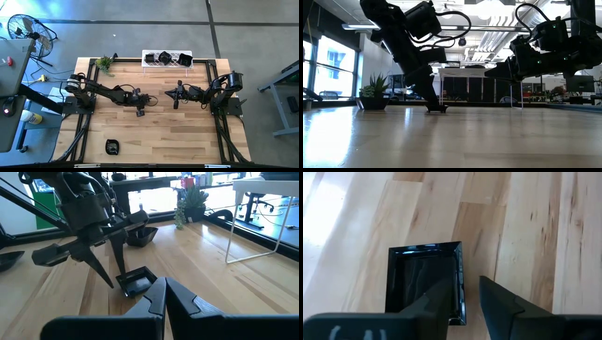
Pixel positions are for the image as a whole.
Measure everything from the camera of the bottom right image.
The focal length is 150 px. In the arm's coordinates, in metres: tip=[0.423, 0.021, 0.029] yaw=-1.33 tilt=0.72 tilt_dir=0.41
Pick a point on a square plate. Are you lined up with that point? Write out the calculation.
Square plate: at (422, 281)
Where the gripper would land if it went straight down: (469, 288)
Error right in the picture: about -0.036 m
Error up in the picture: about 0.004 m
Picture right, in the arm's axes = (cos(yaw), sin(yaw)) = (cos(-1.33), sin(-1.33)) = (0.238, -0.971)
Picture up, in the arm's axes = (-sin(yaw), cos(yaw)) = (0.971, 0.238)
Move = error right * picture right + error up * picture up = -0.036 * (0.238, -0.971) + 0.004 * (0.971, 0.238) = (-0.005, 0.036) m
Goal = tip + move = (0.423, 0.021) + (-0.005, 0.036) = (0.418, 0.057) m
Distance to move = sqrt((-0.005)^2 + 0.036^2) = 0.036 m
Lined up (within 0.02 m)? 0.036 >= 0.02, so no
